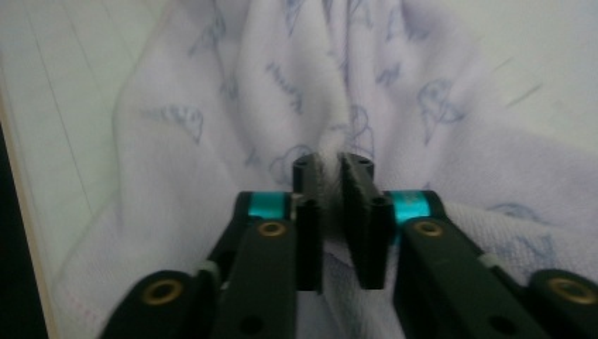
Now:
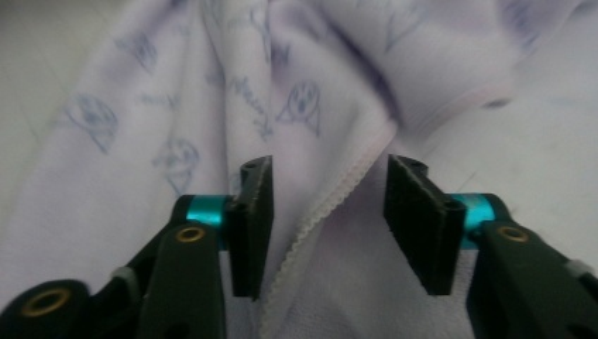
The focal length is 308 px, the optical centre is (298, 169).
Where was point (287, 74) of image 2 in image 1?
out of view
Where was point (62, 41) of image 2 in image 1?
out of view
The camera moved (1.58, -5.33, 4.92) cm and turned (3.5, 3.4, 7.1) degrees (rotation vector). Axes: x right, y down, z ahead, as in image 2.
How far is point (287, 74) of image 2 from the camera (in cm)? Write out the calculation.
In image 1: out of view, so can't triangulate
Depth by eye ~ 16.5 cm
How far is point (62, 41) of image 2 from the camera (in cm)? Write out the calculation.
In image 1: out of view, so can't triangulate
Depth by eye ~ 18.2 cm
